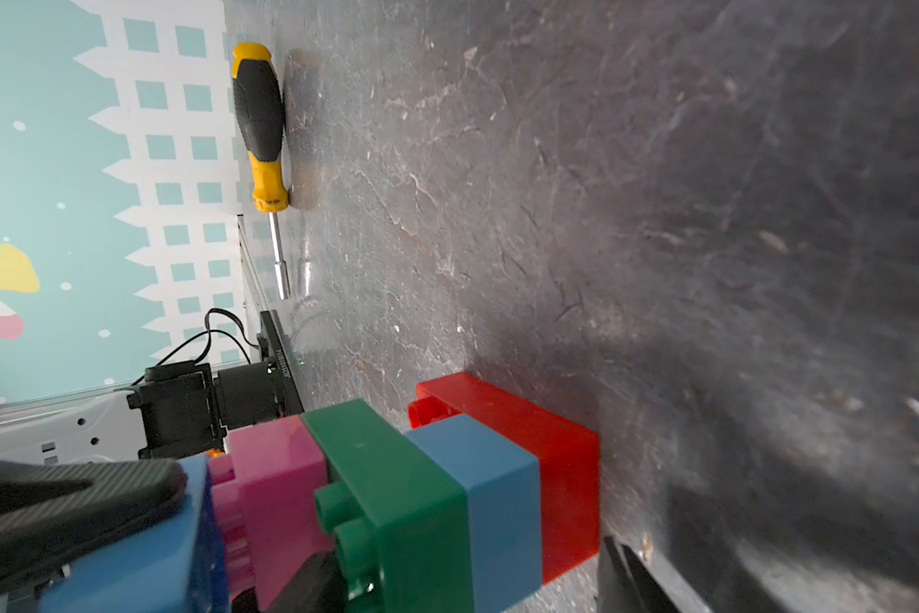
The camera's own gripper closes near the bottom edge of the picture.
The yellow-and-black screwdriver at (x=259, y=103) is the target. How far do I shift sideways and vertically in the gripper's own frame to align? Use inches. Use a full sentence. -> Aligning the claw with the yellow-and-black screwdriver at (x=259, y=103) in the end effector's frame takes 5.7in left and 3.1in up.
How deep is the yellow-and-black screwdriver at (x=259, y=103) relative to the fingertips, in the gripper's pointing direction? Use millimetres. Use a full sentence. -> Counting only the direction the gripper points, the yellow-and-black screwdriver at (x=259, y=103) is ahead of the jaw tips by 285mm.
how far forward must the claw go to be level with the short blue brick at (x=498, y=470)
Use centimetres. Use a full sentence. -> The approach-axis offset between the TCP and the short blue brick at (x=498, y=470) is 1.3cm.
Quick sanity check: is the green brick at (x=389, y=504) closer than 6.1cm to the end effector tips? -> yes
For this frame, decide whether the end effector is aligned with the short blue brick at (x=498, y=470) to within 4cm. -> yes
